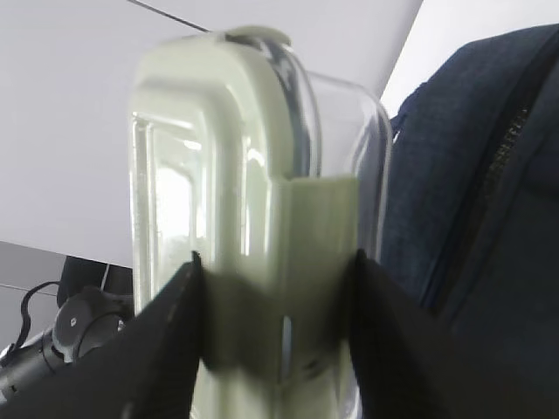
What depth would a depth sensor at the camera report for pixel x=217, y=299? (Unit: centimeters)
11.0 centimetres
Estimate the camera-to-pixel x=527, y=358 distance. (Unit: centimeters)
17.1 centimetres
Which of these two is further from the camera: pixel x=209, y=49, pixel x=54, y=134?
pixel x=54, y=134
